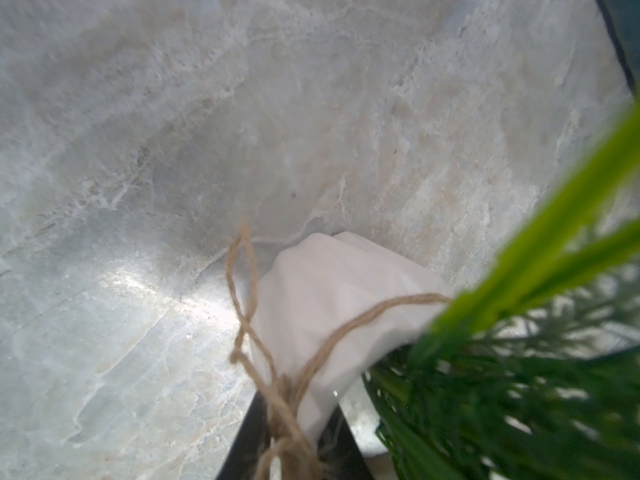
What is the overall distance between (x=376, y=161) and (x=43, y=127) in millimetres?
144

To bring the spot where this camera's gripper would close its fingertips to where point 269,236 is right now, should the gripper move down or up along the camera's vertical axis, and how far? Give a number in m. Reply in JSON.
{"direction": "up", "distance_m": 0.054}

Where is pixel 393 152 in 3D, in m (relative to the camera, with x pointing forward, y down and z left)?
(0.151, -0.044, -0.039)

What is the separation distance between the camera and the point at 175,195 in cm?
11.3

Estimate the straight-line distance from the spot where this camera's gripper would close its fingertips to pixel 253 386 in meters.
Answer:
0.076

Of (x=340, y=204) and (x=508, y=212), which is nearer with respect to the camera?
(x=340, y=204)

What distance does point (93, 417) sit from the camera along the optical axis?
124 millimetres

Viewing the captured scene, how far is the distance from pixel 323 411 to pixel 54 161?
0.127m

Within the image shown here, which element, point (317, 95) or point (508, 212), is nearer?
point (317, 95)

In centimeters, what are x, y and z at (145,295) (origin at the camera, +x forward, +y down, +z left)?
(11.9, 2.5, 8.3)

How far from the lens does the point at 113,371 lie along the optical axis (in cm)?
12.2

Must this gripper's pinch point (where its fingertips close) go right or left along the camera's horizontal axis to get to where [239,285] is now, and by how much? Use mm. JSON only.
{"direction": "left", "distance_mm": 33}

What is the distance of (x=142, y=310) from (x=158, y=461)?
0.093 m

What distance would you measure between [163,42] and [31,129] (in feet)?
0.186

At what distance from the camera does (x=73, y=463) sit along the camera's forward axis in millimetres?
126

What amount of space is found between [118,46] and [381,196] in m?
0.132

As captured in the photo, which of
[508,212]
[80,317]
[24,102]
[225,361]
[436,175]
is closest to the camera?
[24,102]

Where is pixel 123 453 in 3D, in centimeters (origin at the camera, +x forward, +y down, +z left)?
(13.5, 11.0, 10.8)

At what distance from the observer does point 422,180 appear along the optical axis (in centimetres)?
16.3

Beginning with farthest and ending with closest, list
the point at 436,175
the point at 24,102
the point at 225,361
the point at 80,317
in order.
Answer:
the point at 436,175
the point at 225,361
the point at 80,317
the point at 24,102

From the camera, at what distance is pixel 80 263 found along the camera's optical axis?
105 millimetres

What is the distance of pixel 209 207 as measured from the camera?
0.395ft

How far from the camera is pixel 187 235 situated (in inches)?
4.71

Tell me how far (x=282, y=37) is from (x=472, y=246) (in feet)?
0.549

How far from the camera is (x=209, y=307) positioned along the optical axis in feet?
0.436

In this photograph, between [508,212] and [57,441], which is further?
[508,212]

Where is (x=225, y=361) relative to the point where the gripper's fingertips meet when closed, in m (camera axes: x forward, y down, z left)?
(0.051, 0.012, 0.044)
